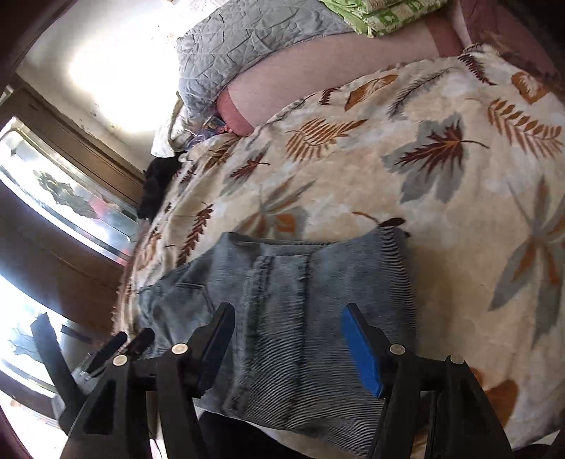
How far into the scene is the pants at pixel (300, 300), counting from the camera?
about 197 millimetres
Looking at this photo, what's the depth of the spot at (305, 131)?
about 388 millimetres
From where this photo was taken, how far away is the spot at (424, 308)?
about 147 millimetres
I need to know: is the spot at (124, 179) nearer the camera than the spot at (381, 253) is?
no
Who's farther from the camera here, the spot at (424, 91) or the spot at (431, 129)?
the spot at (424, 91)
How far does the spot at (271, 178) lie from the point of view of this shot?
about 373 millimetres
Find the real distance, not the image one, between the spot at (424, 308) and the pants at pixel (300, 300).
about 112 millimetres
